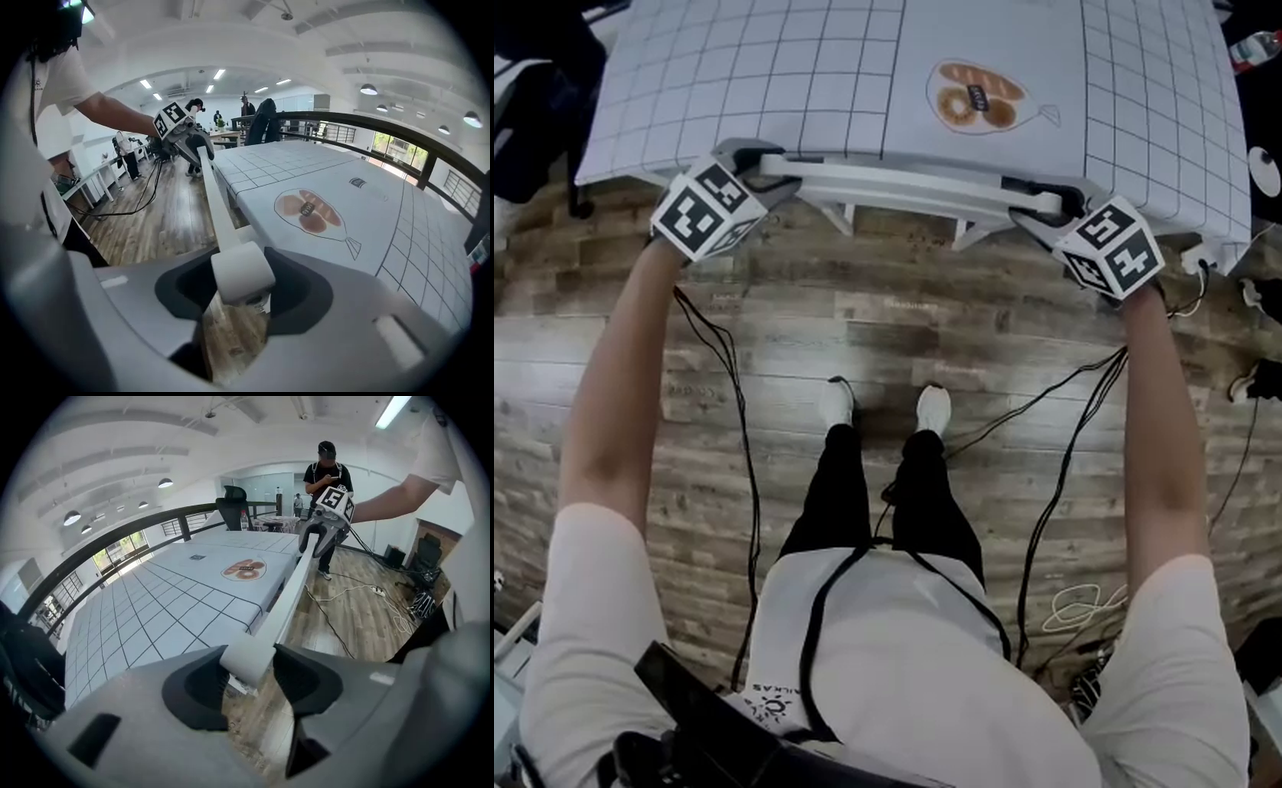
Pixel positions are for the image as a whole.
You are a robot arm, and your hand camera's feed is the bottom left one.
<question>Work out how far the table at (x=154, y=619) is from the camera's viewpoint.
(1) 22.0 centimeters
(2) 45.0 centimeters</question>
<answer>(1)</answer>
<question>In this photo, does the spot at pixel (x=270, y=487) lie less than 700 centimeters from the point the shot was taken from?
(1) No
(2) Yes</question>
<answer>(2)</answer>
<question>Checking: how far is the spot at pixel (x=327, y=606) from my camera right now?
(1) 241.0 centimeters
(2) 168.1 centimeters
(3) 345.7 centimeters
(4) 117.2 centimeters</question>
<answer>(4)</answer>
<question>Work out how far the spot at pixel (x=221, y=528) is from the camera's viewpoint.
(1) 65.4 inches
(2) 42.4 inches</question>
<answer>(2)</answer>
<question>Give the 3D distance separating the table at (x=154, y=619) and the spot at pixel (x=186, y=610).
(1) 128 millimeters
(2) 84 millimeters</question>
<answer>(2)</answer>
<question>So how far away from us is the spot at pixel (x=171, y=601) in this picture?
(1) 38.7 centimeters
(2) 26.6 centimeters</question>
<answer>(2)</answer>
